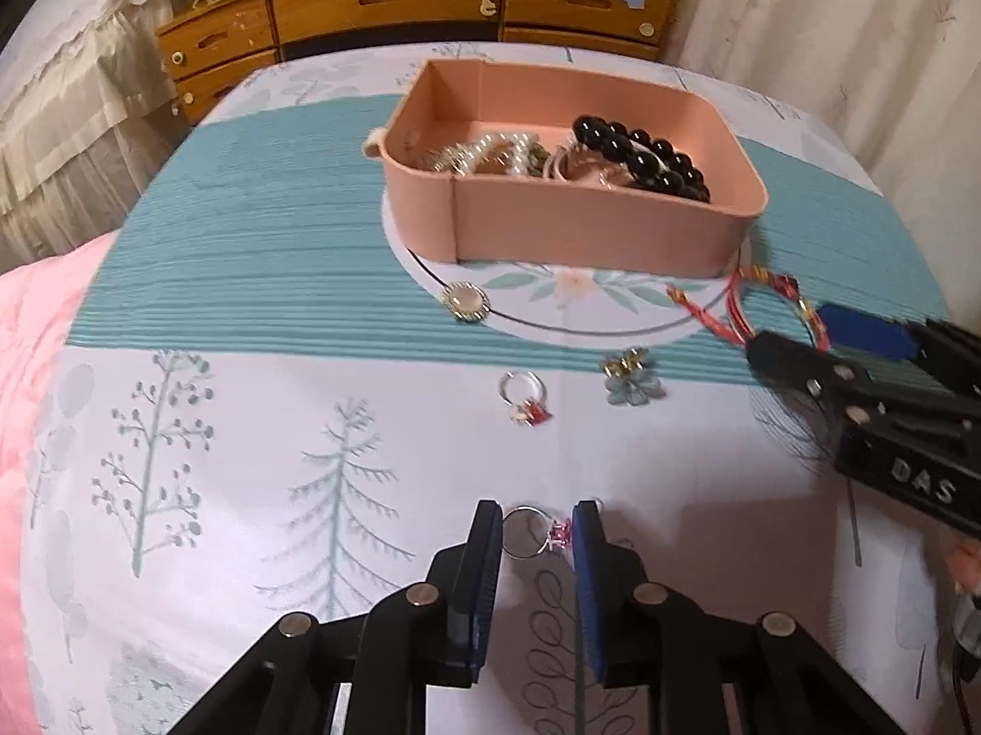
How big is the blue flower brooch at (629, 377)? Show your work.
Actual span ≈ 2.3 cm
Edges: (619, 353), (640, 405)
Apparent span = √((640 − 619)² + (405 − 353)²) = 56 px
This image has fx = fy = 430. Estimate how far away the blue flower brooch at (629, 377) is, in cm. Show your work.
Depth = focal length × actual span / apparent span = 430 × 2.3 / 56 = 17.7 cm
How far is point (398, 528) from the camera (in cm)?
14.0
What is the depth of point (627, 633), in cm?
7.1
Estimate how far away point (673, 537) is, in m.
0.149
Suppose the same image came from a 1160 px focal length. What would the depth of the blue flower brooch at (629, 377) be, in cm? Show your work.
Depth = focal length × actual span / apparent span = 1160 × 2.3 / 56 = 47.6 cm
